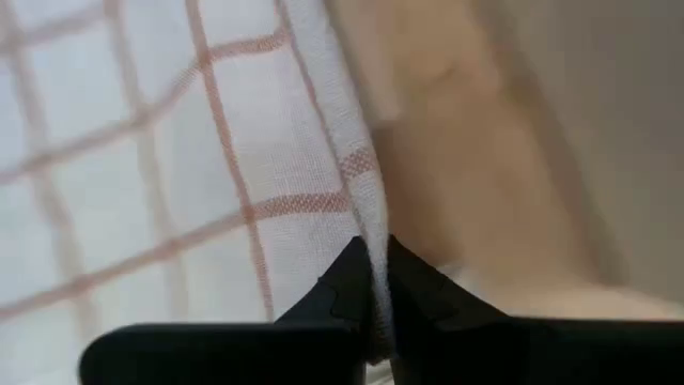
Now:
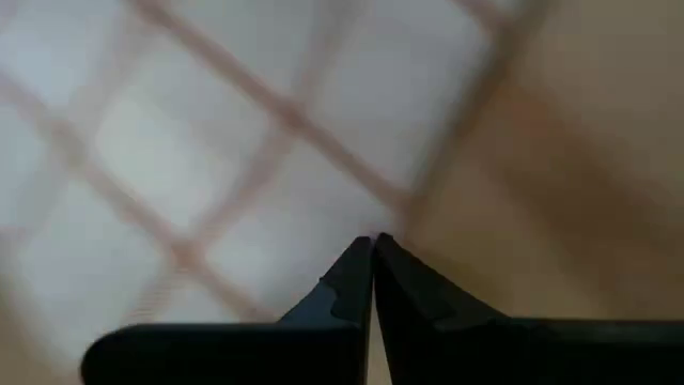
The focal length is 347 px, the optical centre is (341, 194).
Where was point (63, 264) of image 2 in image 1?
out of view
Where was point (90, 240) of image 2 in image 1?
out of view
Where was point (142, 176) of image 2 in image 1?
out of view
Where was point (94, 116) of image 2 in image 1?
out of view
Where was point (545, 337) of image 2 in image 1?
on the gripper
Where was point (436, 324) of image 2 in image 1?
on the gripper
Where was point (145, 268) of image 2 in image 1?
out of view
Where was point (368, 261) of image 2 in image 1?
on the gripper
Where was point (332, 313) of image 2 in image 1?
on the gripper
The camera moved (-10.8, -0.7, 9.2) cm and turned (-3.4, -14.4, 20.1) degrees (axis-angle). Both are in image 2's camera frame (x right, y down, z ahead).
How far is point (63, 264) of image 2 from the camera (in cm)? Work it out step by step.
Same point in image 1: out of view, so can't triangulate
Depth ~ 14.3 cm
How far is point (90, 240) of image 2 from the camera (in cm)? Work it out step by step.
Same point in image 1: out of view, so can't triangulate
Depth ~ 14.0 cm
